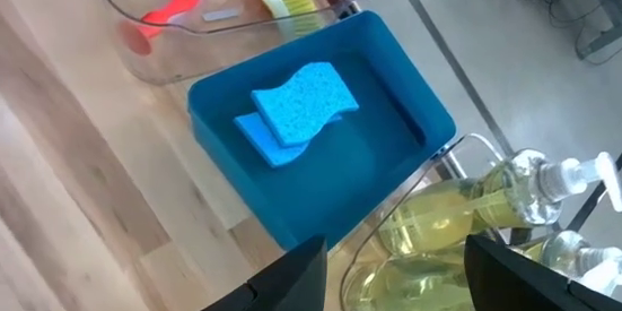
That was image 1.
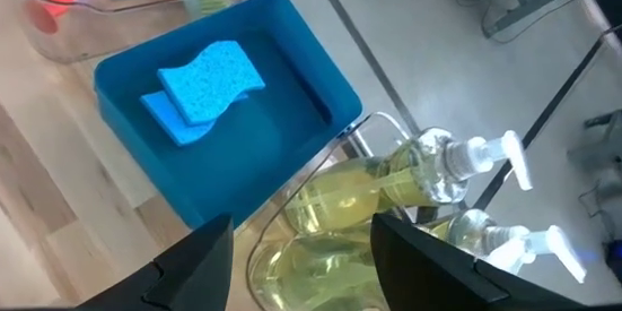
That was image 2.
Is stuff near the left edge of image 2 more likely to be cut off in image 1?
no
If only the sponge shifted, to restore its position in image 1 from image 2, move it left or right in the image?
right
